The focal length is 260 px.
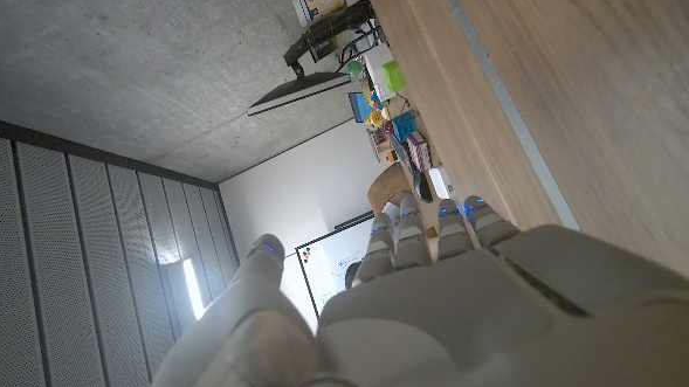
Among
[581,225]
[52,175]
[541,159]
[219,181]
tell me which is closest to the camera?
[581,225]

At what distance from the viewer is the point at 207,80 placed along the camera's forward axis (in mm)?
1355

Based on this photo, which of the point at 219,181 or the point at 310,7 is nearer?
the point at 310,7

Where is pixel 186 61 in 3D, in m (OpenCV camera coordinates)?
(-0.745, -0.569, 1.209)

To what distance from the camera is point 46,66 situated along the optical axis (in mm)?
976

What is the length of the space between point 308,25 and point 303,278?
1695mm

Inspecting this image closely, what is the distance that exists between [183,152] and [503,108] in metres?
2.03

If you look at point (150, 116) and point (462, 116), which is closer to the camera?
point (462, 116)

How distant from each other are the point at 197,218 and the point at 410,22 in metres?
2.10

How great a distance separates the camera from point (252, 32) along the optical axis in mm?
1221

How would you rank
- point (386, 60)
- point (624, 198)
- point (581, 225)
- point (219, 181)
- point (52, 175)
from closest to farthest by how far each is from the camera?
point (624, 198), point (581, 225), point (386, 60), point (52, 175), point (219, 181)

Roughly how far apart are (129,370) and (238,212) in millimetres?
1351

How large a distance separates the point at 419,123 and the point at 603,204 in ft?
1.86

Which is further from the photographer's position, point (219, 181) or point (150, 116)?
point (219, 181)

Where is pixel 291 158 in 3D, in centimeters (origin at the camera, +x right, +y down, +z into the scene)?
(-48.8, -29.2, 237.0)

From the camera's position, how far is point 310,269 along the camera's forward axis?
2.01 metres

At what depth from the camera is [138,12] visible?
95.4cm

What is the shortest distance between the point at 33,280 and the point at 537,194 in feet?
5.47

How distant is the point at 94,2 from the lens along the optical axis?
872 mm

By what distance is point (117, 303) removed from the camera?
1.26m

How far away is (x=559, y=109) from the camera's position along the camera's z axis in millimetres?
209

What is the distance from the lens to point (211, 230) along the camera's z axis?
2.14 meters

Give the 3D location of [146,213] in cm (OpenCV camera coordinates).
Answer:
(-126.8, 11.9, 160.7)
